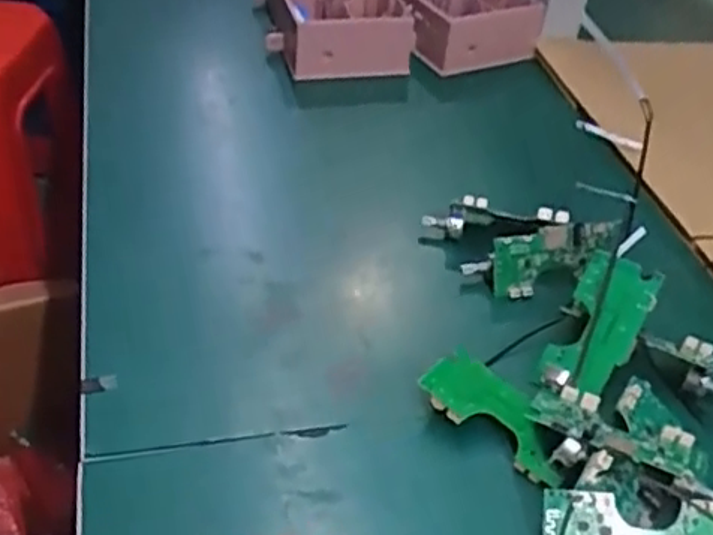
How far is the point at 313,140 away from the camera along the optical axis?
762 mm

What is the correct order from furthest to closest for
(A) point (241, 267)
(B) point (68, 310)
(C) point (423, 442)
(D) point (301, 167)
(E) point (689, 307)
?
(B) point (68, 310), (A) point (241, 267), (D) point (301, 167), (E) point (689, 307), (C) point (423, 442)

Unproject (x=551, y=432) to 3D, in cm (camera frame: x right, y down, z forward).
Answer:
(9.6, 8.1, 41.0)

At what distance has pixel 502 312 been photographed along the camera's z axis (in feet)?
1.65

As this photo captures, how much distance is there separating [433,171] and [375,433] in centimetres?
42.9

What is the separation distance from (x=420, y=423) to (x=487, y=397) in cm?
3.7

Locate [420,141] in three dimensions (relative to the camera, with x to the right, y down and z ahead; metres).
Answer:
(0.058, -0.114, 0.770)

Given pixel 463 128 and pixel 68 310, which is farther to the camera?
pixel 68 310

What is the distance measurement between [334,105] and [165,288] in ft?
1.15

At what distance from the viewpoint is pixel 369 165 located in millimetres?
804

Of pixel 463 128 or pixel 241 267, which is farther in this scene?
pixel 241 267

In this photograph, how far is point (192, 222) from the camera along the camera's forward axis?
868mm

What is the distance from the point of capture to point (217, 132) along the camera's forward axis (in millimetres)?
752

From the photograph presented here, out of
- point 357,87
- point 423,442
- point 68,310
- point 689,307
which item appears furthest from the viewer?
point 68,310

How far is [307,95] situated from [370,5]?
0.326ft

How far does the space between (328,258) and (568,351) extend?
1.572 feet

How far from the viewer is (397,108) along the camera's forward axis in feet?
2.39

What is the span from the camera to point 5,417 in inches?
42.49

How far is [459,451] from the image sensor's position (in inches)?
16.60

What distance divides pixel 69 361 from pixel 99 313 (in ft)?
0.38

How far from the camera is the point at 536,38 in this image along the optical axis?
0.76 metres

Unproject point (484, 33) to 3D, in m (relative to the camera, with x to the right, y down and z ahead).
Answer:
(0.107, -0.195, 0.714)

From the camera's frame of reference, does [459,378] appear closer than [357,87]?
Yes
